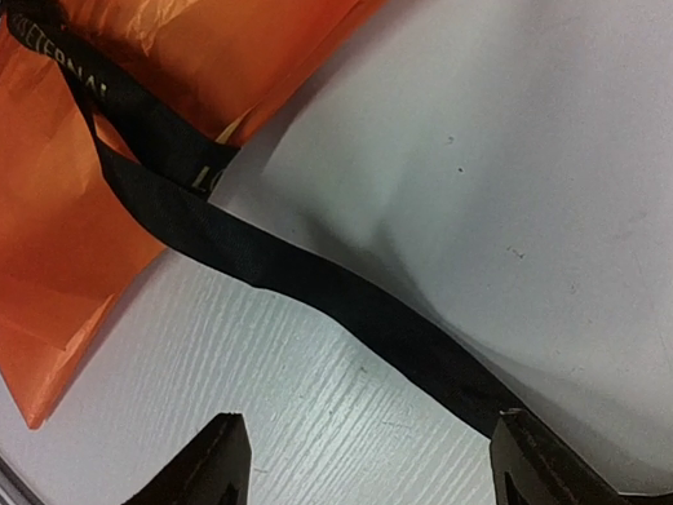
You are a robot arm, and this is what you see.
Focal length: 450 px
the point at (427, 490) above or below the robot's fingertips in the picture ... below
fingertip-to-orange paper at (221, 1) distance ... 0.156 m
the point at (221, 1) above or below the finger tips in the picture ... above
